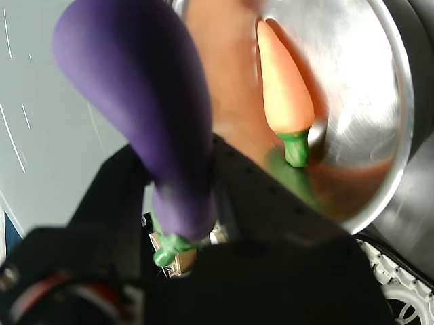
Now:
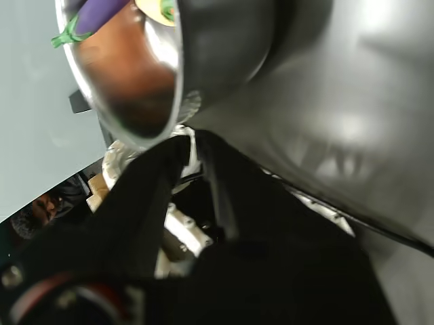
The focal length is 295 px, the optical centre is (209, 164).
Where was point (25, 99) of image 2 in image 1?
[102, 130]
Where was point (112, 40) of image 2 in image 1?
[236, 94]
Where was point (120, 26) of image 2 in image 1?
[244, 77]
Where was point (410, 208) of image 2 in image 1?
out of view
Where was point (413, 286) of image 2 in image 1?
out of view
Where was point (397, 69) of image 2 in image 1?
out of view
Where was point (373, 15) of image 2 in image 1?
out of view
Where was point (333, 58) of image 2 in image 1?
out of view
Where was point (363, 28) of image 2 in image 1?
out of view
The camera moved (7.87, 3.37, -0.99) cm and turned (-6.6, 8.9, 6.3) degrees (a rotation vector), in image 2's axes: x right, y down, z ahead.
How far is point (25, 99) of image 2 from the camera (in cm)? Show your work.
In image 1: (102, 130)
Lens distortion: too large to triangulate
Estimated depth ≈ 42.2 cm
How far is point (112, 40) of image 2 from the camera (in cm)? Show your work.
In image 1: (236, 94)
Lens distortion: too large to triangulate
Estimated depth ≈ 28.1 cm
